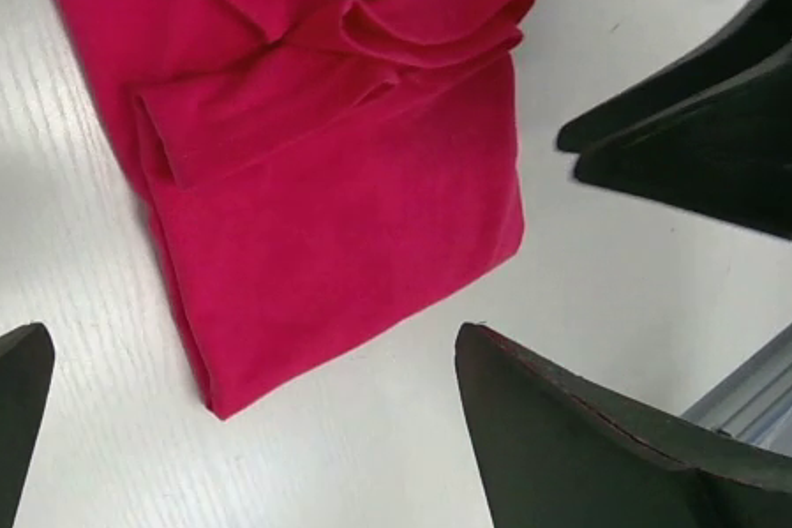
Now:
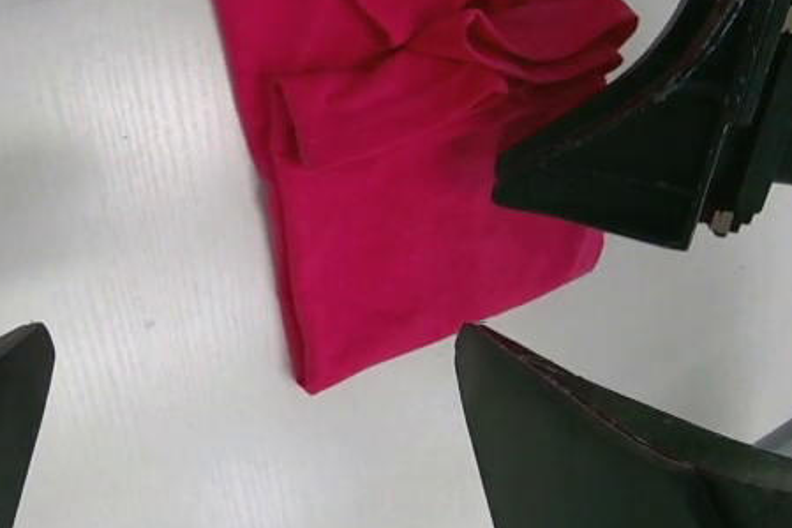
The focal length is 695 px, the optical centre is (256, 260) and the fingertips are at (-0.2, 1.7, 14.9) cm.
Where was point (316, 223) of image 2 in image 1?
[204, 242]
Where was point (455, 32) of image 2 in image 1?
[332, 24]
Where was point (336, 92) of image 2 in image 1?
[208, 99]
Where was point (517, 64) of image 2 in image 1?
[408, 51]
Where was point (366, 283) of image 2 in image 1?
[268, 297]
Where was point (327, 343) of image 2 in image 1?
[233, 365]
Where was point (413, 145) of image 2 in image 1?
[301, 148]
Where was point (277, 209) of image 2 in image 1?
[159, 231]
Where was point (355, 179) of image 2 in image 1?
[242, 190]
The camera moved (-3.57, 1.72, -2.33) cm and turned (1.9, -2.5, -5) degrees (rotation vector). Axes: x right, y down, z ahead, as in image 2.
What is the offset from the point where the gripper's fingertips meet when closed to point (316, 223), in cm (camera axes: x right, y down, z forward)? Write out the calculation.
Same point in image 1: (204, 242)
Lens distortion: small
Without the rotation = (204, 242) rotated by (-1.9, 2.5, 5) degrees = (235, 262)
Shift in x = 235 − 316 = -81 px
Pixels from centre = 235 − 256 = -21 px
Depth = (focal length × move right − pixels from centre × move ahead) / shift = (695 × (-3.57) − (-21) × (-2.33)) / (-81) = (-2481.15 − 48.93) / (-81) = -2530.08 / (-81) = 31.2 cm
Right of the camera = (x − centre x) × depth / focal length = (316 − 256) × 31.2 / 695 = 2.7 cm
Down from the camera = (y − centre y) × depth / focal length = (223 − 260) × 31.2 / 695 = -1.7 cm
Offset = (right, down, depth) − fingertips = (2.7, -1.7, 31.2) − (-0.2, 1.7, 14.9) = (2.9, -3.4, 16.3) cm
Between the fingers? no
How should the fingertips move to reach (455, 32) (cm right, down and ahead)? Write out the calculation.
Same point in image 1: (332, 24)
Lens distortion: small
Without the rotation = (332, 24) rotated by (-1.9, 2.5, 5) degrees = (381, 57)
Shift in x = 381 − 455 = -74 px
Pixels from centre = 381 − 256 = 125 px
Depth = (focal length × move right − pixels from centre × move ahead) / shift = (695 × (-3.57) − 125 × (-2.33)) / (-74) = (-2481.15 − (-291.25)) / (-74) = -2189.9 / (-74) = 29.6 cm
Right of the camera ≈ 8.6 cm
Down from the camera ≈ -9.8 cm
Offset = (right, down, depth) − fingertips = (8.6, -9.8, 29.6) − (-0.2, 1.7, 14.9) = (8.8, -11.5, 14.7) cm
Between the fingers? no
